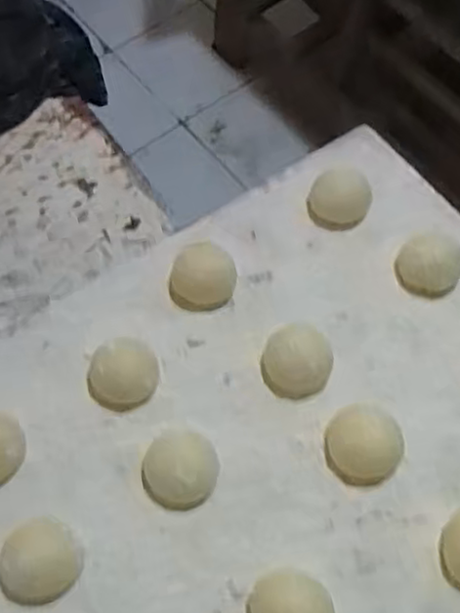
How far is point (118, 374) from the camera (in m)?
0.49
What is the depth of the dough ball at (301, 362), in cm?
51.1
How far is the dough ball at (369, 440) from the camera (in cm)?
48.9
